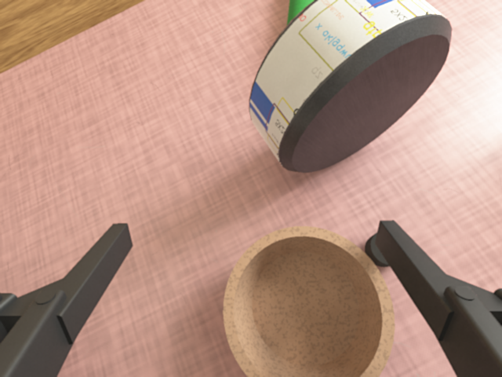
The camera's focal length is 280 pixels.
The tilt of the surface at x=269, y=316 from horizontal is 0°.
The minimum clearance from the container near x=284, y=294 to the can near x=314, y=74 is 2.7 centimetres.
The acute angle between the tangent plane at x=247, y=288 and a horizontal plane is 78°.
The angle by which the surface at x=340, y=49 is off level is 19°.
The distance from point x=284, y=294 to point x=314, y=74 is 10.5 centimetres.
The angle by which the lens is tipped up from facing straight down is 21°.
